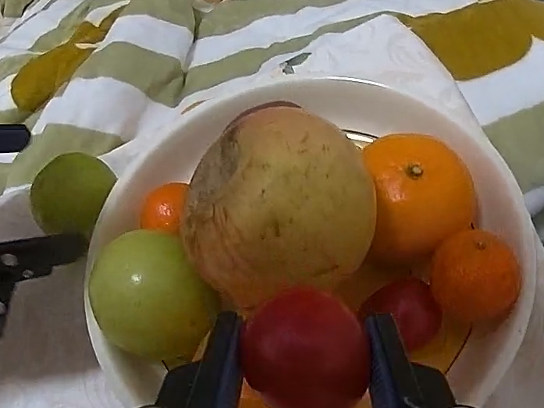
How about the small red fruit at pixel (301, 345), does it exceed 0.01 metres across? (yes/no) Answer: yes
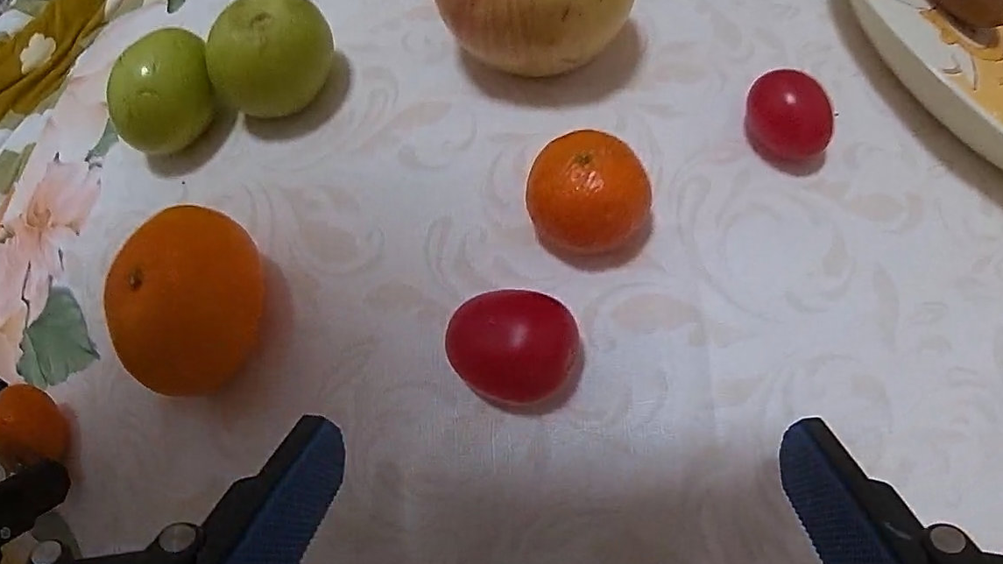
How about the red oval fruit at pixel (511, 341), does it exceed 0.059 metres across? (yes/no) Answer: no
